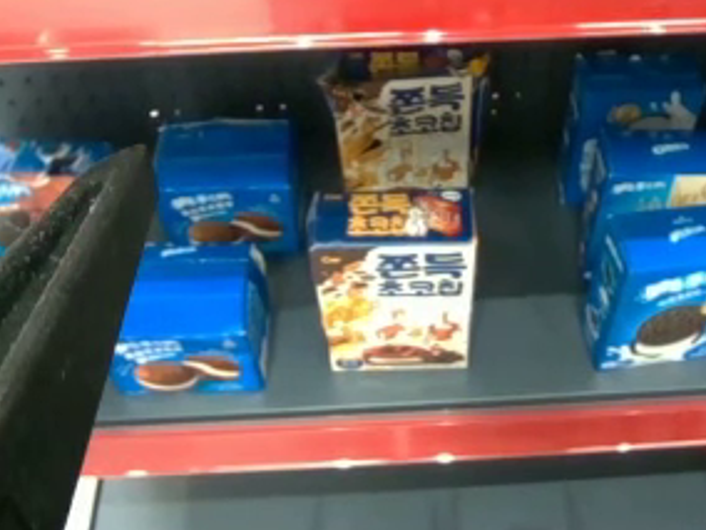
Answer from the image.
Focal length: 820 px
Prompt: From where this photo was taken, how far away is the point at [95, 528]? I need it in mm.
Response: That's 915 mm.

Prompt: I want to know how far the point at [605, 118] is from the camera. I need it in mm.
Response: Around 619 mm.

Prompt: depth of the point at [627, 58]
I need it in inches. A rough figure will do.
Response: 25 in from the camera.

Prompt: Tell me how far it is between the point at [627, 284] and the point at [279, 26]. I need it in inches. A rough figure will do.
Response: roughly 13 in

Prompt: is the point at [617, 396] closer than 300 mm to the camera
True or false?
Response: False

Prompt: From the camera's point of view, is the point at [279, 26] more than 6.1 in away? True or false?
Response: True

